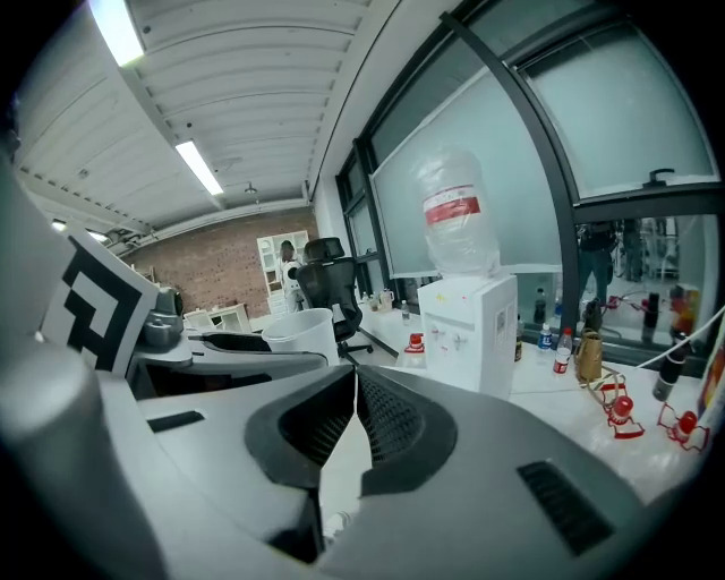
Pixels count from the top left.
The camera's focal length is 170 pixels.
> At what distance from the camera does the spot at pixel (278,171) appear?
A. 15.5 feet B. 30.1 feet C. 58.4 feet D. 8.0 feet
D
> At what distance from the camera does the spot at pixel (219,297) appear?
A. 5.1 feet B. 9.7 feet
B
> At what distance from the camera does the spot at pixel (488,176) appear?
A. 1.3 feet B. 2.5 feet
B
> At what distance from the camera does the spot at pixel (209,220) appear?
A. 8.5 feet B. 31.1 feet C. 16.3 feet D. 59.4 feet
A
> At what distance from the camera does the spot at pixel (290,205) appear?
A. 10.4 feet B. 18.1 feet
A
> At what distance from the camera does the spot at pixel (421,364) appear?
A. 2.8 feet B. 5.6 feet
A
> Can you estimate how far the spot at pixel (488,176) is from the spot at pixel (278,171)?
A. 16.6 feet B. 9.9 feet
B
